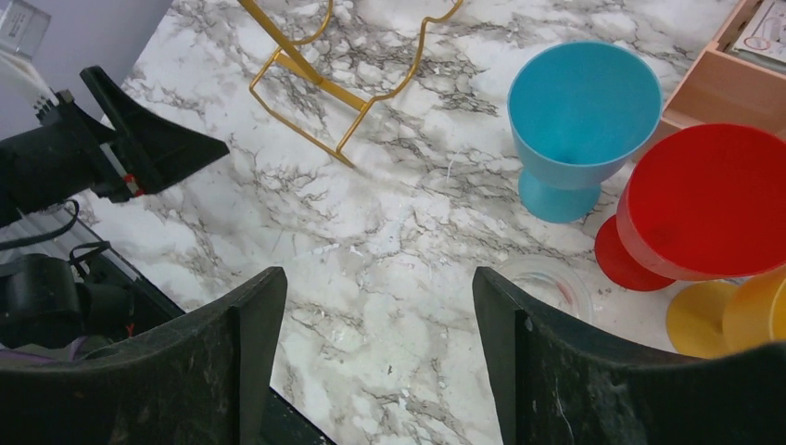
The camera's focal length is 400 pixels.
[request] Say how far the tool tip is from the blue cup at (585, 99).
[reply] The straight-line distance between the gripper tips and the blue cup at (585, 99) is 21.8 centimetres.
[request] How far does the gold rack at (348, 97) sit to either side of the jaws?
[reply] The lateral offset of the gold rack at (348, 97) from the gripper fingertips is 4.4 centimetres to the left.
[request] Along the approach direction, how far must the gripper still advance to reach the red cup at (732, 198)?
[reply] The remaining forward travel before the fingers are even with the red cup at (732, 198) is 8.0 centimetres.
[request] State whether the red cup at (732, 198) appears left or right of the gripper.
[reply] With the gripper as reference, the red cup at (732, 198) sits to the right.
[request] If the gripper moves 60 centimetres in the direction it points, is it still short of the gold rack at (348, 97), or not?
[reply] No.
